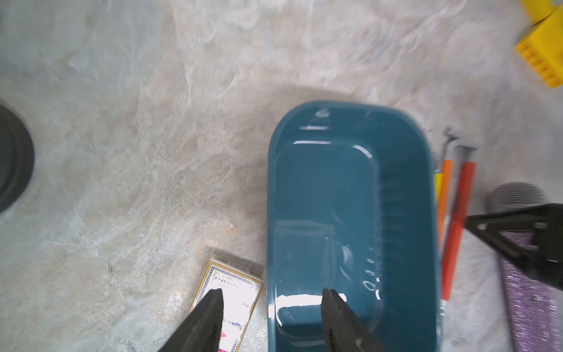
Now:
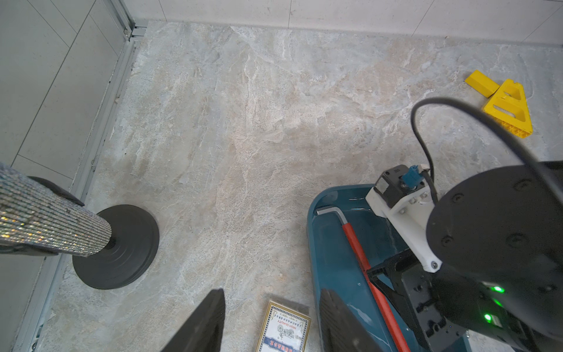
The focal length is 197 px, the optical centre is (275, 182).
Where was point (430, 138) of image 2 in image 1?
[454, 67]
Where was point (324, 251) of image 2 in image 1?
[294, 199]
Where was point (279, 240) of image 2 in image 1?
[233, 179]
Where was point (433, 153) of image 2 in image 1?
[452, 89]
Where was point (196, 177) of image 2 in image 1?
[100, 62]
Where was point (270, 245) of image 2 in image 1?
[221, 185]
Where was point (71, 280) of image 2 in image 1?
out of view
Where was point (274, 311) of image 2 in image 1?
[216, 273]
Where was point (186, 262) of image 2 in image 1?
[84, 197]
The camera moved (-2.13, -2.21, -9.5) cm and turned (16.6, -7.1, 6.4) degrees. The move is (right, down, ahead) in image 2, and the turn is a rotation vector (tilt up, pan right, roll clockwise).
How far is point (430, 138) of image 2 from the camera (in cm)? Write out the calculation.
In image 1: (454, 67)
Lens distortion: small, but non-square pixels can throw off triangulation
Depth by eye ~ 37.7 cm
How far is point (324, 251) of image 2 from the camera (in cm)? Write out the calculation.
In image 1: (294, 199)
Lens distortion: small
Corrected for the turn = (294, 199) rotated by (-16.6, 7.1, -6.4) degrees = (327, 257)
Shift in y = 257 - 251 = 6 px, too small to triangulate
Depth by eye ~ 30.2 cm
